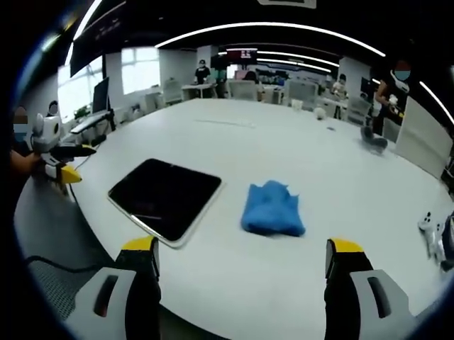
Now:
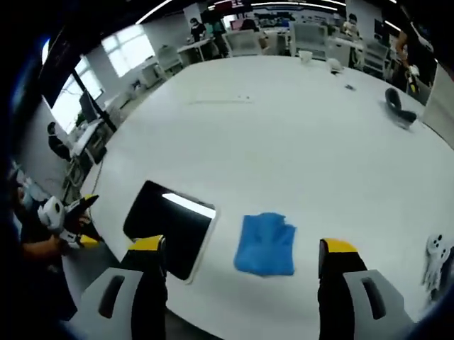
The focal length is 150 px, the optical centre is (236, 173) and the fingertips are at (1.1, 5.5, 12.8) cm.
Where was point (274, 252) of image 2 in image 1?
[284, 211]
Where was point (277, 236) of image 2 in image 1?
[284, 198]
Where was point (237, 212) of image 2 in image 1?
[243, 185]
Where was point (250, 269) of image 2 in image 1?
[259, 227]
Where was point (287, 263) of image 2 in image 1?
[297, 222]
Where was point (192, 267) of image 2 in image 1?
[191, 224]
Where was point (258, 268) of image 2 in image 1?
[270, 221]
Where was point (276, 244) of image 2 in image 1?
[284, 205]
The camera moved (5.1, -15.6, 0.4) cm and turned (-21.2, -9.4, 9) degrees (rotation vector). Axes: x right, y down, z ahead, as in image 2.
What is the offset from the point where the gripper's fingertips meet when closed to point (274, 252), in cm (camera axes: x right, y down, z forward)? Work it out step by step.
Match in image 1: (284, 211)
Lens distortion: too large to triangulate
Estimated depth ≈ 19.7 cm
Right of the camera ≈ 5.7 cm
Down from the camera ≈ 11.9 cm
Offset = (right, down, depth) - fingertips = (5.7, 11.9, 19.7) - (1.1, 5.5, 12.8) = (4.6, 6.4, 6.9) cm
Would the fingertips close on that exact spot? no
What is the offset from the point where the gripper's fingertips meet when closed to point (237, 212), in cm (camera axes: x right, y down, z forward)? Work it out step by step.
Match in image 1: (243, 185)
Lens distortion: small
With the camera's turn undone = (243, 185) rotated by (21.2, 9.4, -9) degrees = (266, 125)
Disparity in y = 125 - 212 = -87 px
Pixels from centre = 125 - 173 = -48 px
Depth = (focal length · move down - pixels from centre · move ahead) / disparity = (150 · (-15.6) - (-48) · 0.4) / (-87) = (-2340 - (-19.2)) / (-87) = -2320.8 / (-87) = 26.7 cm
Right of the camera ≈ 0.2 cm
Down from the camera ≈ 7.2 cm
Offset = (right, down, depth) - fingertips = (0.2, 7.2, 26.7) - (1.1, 5.5, 12.8) = (-0.9, 1.7, 13.9) cm
Would the fingertips close on that exact spot? no
